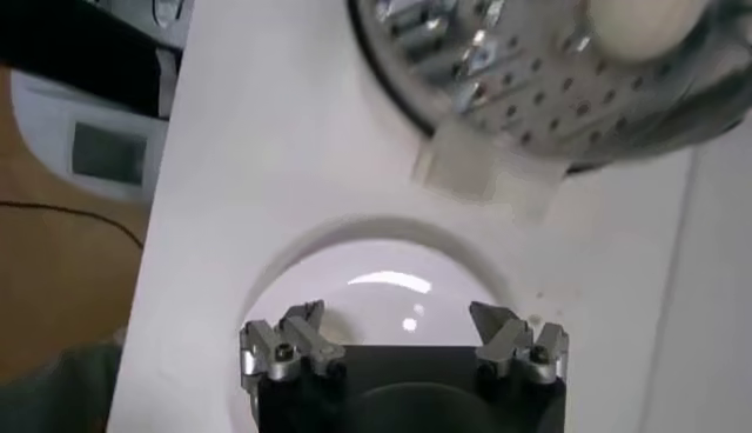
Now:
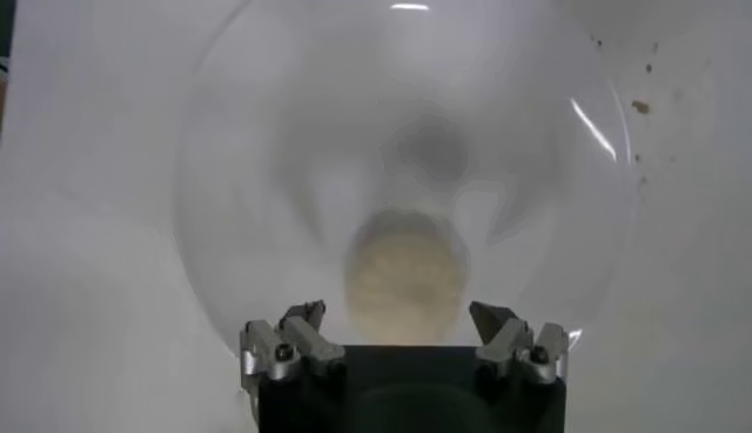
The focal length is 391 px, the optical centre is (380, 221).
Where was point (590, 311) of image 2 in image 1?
out of view
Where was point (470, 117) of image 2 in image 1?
[412, 332]
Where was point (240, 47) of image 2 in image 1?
[268, 298]
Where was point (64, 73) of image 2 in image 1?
[160, 304]
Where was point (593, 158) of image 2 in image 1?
hidden
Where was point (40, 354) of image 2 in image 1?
out of view
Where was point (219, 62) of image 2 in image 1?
[255, 307]
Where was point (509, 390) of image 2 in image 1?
on the gripper
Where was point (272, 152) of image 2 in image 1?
hidden
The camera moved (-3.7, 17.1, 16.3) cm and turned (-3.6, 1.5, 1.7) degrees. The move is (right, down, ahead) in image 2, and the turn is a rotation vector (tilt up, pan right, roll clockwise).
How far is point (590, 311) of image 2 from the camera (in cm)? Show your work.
Same point in image 1: out of view, so can't triangulate
Depth: about 29.7 cm
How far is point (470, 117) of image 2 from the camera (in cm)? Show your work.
Same point in image 1: (412, 332)
Lens distortion: small
Without the rotation = (412, 332) rotated by (3.6, -1.5, -1.7) degrees = (404, 305)
Shift in y = 305 - 117 = 188 px
Pixels from centre = 305 - 221 = 84 px
Depth = (focal length * move down - pixels from centre * move ahead) / shift = (391 * 17.1 - 84 * 16.3) / 188 = (6686.1 - 1369.2) / 188 = 5316.9 / 188 = 28.3 cm
